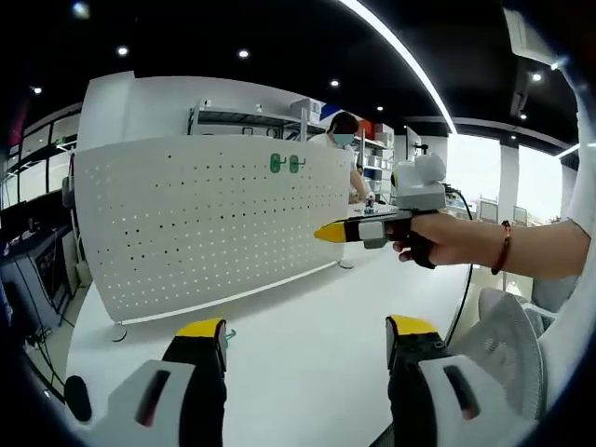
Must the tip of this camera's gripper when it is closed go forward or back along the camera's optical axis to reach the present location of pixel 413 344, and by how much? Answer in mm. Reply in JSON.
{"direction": "back", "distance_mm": 55}

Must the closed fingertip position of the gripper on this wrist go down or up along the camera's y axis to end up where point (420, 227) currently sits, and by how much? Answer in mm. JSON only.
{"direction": "up", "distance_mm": 51}

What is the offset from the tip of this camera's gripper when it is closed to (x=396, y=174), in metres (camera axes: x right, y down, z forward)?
(0.125, -0.120, 0.106)

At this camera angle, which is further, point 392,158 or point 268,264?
point 392,158

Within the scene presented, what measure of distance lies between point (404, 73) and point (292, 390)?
3.927 m

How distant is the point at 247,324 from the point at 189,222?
0.238 metres

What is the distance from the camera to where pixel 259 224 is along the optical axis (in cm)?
44.3

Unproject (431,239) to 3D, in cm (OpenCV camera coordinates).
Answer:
(15.9, 1.4, 20.6)

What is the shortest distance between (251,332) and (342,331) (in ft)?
0.590

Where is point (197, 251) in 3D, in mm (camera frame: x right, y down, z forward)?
(-216, 49, 364)

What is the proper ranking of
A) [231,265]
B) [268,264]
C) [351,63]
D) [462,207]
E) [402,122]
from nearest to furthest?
[231,265] < [268,264] < [351,63] < [462,207] < [402,122]

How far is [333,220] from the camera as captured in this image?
600 mm

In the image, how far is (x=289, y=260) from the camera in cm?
52.5

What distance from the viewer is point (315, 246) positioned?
1.892 ft

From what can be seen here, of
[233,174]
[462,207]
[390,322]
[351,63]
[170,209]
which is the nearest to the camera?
[390,322]

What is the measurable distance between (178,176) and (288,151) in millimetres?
254

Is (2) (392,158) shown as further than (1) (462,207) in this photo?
Yes

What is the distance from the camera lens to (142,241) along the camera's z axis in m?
0.283

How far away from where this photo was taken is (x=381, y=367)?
10.02 inches

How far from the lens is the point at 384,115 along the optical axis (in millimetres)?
4353

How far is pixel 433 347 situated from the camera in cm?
6.2

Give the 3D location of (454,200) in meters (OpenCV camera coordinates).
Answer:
(2.858, -0.514, 2.864)

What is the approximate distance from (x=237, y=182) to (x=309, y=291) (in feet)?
1.050

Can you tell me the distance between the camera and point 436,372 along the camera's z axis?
4.5 centimetres

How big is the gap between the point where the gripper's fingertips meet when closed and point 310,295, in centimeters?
37.5

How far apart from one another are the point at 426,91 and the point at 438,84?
0.502 meters
